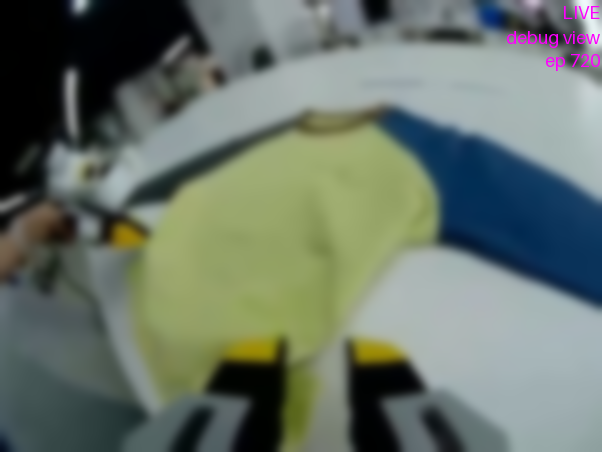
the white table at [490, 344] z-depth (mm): 86
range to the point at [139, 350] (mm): 170
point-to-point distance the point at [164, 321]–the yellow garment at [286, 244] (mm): 120
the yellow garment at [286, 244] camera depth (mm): 182
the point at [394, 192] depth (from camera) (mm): 175
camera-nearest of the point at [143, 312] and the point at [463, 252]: point at [463, 252]
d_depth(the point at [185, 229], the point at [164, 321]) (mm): 94
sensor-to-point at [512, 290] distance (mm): 97
